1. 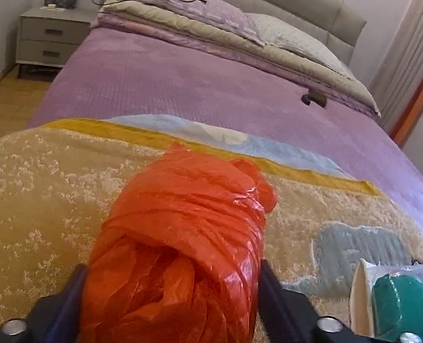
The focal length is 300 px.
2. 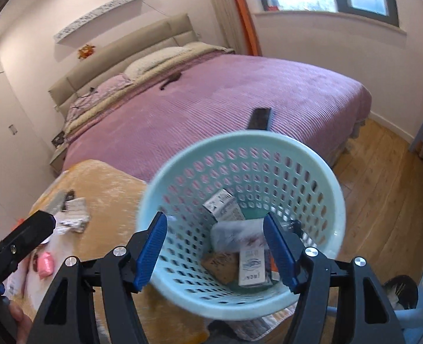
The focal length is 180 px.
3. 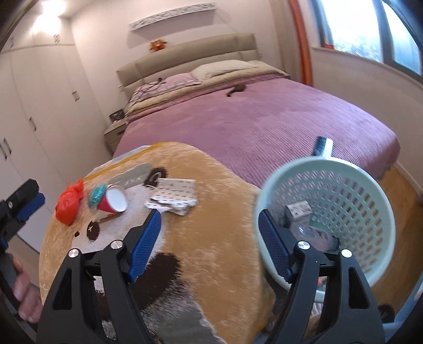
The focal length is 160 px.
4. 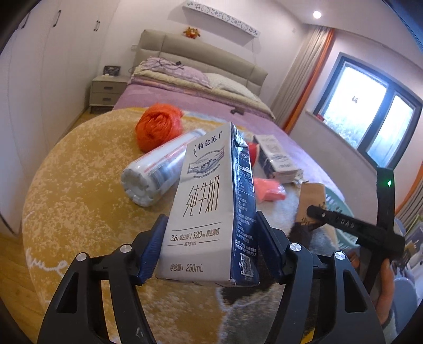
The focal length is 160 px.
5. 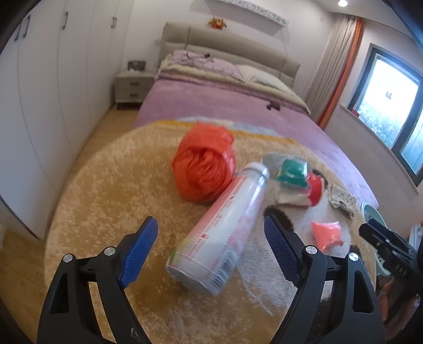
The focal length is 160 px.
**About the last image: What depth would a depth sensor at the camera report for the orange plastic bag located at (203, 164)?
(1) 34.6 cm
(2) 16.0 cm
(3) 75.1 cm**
2

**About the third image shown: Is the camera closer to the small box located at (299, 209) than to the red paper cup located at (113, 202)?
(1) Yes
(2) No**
2

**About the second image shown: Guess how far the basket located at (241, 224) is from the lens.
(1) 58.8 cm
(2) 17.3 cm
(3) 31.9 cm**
3

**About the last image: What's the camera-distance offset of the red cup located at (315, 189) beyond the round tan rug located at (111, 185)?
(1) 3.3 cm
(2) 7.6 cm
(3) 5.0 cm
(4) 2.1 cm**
1

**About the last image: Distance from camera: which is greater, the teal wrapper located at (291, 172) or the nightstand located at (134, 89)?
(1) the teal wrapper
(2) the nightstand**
2

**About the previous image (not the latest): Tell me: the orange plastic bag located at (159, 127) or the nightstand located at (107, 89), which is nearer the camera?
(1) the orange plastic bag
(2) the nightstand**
1

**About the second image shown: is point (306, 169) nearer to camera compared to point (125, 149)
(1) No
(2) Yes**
2

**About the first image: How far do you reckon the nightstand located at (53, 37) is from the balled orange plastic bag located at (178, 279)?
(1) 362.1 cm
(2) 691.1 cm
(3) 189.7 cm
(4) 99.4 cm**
3

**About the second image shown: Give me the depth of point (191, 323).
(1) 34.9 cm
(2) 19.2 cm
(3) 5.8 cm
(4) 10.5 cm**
2

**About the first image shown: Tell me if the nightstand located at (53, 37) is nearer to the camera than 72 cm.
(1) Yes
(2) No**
2

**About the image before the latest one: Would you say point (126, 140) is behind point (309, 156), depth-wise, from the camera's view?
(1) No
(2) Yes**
1

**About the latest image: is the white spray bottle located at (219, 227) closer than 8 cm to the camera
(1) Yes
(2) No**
2

